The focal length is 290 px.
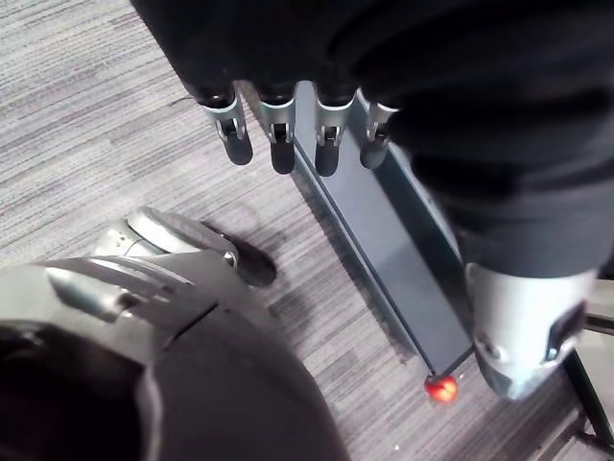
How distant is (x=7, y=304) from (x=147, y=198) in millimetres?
491

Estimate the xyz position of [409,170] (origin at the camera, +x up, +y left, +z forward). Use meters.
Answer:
(0.115, -0.158, 0.498)

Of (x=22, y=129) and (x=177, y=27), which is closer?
(x=177, y=27)

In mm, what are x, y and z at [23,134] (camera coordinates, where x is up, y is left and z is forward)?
(177, 501, 495)

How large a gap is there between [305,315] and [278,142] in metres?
0.480

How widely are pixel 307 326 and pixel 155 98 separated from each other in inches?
20.61

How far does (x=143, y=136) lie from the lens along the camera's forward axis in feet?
1.777

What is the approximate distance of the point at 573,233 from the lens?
0.063 meters

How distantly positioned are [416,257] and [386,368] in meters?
0.273

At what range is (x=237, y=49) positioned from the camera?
0.077m

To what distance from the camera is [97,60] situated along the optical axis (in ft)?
1.742

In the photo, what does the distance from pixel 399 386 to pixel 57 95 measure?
85.6cm

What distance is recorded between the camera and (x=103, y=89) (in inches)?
20.88

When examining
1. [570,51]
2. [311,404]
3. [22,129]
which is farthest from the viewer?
[22,129]

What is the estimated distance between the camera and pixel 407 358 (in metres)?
0.633

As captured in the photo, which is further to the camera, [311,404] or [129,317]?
[311,404]

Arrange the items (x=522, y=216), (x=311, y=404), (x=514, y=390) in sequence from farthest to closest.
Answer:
1. (x=311, y=404)
2. (x=514, y=390)
3. (x=522, y=216)

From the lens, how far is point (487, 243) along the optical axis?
7.3 cm

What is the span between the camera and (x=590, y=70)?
0.044 m

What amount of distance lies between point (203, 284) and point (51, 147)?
53.3 cm

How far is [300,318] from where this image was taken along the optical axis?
58.8cm

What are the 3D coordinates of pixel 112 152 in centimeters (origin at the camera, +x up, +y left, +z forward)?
(15.5, 36.6, 52.8)

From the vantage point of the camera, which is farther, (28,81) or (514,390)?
(28,81)
